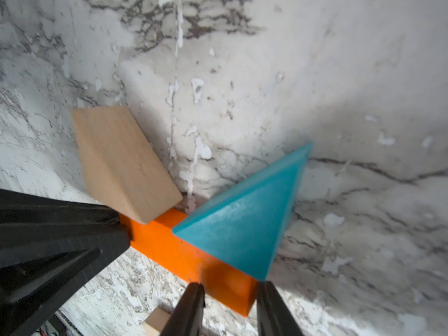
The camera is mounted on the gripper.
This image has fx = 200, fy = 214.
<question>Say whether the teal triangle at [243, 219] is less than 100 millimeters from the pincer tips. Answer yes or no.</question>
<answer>Yes</answer>
